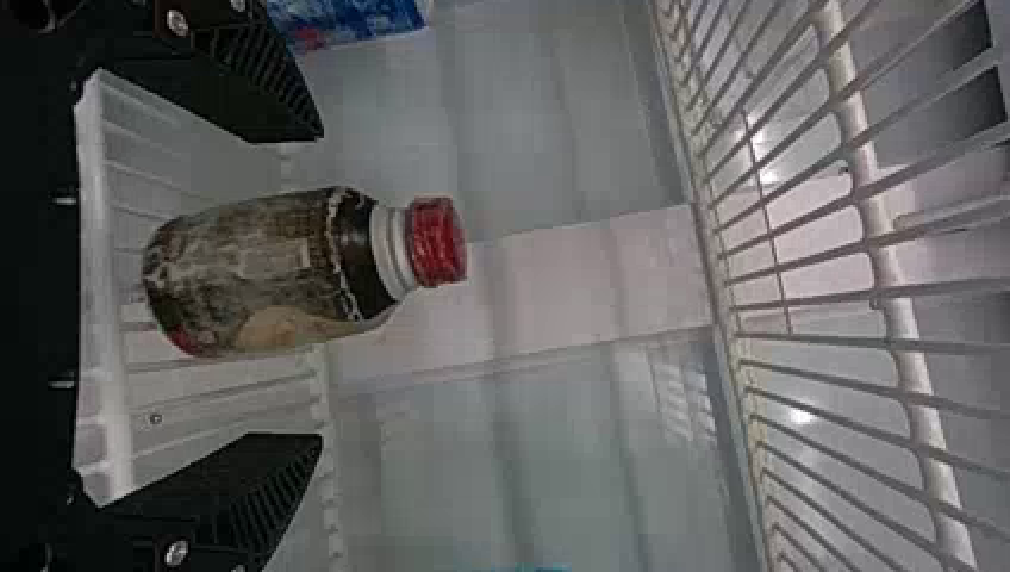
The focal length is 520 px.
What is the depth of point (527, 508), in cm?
36.1
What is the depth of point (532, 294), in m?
0.352
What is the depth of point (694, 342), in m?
0.357
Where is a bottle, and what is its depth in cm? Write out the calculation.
Location: (284, 270)
Edges: (149, 298), (459, 236)
Size in pixels = √((459 − 149)² + (298 − 236)²) = 316 px
Real size ≈ 12.8 cm
Distance from the camera = focal length × real size / size in pixels = 520 × 12.8 / 316 = 21.1 cm
